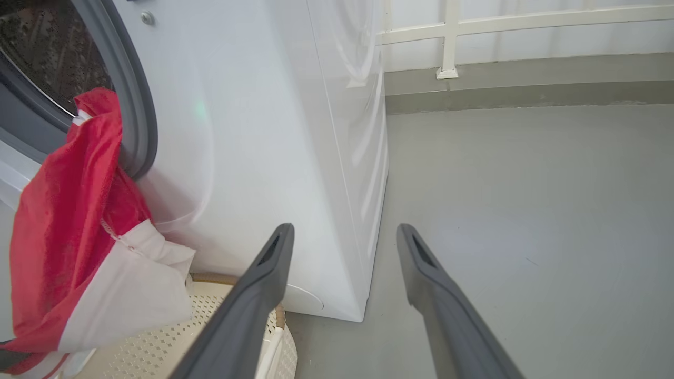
### Need to know if the pale railing at <447, 36> is further from the camera than the spot at pixel <415, 168>.
A) Yes
B) No
A) Yes

### Is it the spot at pixel <235, 105> or the spot at pixel <338, 338> that's closer to the camera?
A) the spot at pixel <338, 338>
B) the spot at pixel <235, 105>
B) the spot at pixel <235, 105>

### Give me the range from the camera to the spot at pixel <236, 15>.
A) 13.5 centimetres
B) 25.9 centimetres
A) 13.5 centimetres

### How far into the scene is the spot at pixel <48, 339>, counting from the camera?
A) 4.8 centimetres
B) 9.8 centimetres
C) 2.3 centimetres
D) 20.1 centimetres
D) 20.1 centimetres

### Does the spot at pixel <264, 226> lie beyond 10 centimetres of the camera?
A) No
B) Yes
B) Yes

### What is the distance between the camera and the spot at pixel <222, 128>?
A) 19.1 centimetres
B) 9.1 centimetres
A) 19.1 centimetres

